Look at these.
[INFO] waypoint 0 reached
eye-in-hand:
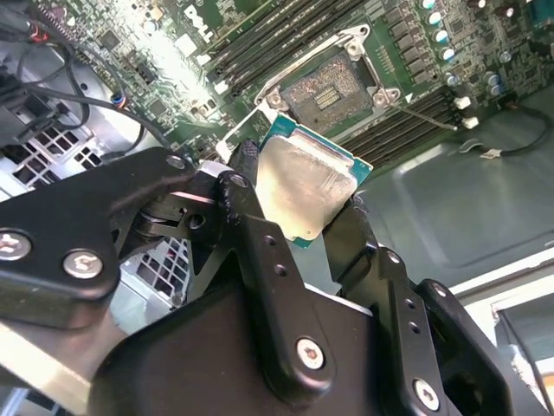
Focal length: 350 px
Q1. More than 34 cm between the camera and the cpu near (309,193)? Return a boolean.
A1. false

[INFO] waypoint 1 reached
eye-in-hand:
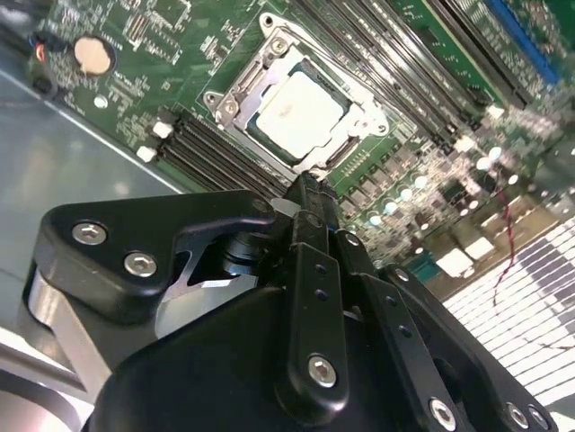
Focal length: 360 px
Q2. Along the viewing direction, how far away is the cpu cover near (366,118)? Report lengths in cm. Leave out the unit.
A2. 21.9

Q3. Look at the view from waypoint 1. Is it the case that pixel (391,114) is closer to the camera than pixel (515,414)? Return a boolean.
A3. false

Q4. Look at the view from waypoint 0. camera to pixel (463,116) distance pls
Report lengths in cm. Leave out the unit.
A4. 27.3

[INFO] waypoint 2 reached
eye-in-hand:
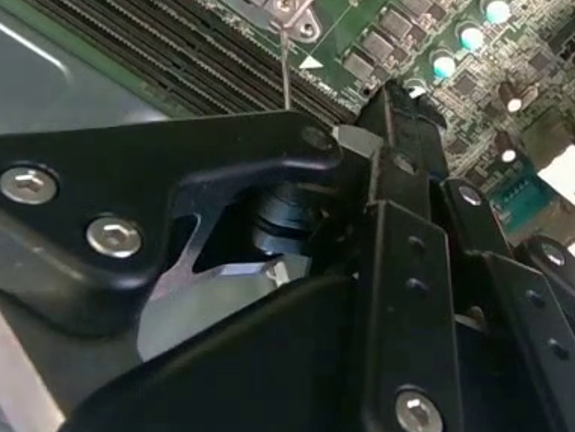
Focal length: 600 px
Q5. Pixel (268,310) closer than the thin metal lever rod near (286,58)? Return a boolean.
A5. true

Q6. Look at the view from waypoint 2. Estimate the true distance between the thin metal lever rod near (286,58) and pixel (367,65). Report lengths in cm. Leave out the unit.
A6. 3.0

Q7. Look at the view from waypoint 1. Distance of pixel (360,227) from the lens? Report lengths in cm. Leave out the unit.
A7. 26.9

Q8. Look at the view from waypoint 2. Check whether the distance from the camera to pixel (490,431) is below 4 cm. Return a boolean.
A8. false

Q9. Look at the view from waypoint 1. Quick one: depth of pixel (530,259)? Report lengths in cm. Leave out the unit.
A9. 22.3

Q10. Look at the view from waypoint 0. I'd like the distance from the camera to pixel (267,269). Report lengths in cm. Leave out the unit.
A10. 7.6

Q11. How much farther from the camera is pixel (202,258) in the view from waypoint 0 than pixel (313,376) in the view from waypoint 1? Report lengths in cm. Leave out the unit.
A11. 4.7

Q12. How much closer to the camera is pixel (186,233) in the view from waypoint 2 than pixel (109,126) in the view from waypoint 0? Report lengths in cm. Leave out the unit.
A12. 21.7

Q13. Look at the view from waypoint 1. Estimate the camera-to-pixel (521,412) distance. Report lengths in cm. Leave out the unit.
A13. 7.8

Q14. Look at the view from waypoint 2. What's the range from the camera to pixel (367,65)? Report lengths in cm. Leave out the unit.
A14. 20.8

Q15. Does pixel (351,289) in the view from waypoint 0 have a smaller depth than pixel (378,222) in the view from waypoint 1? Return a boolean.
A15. true

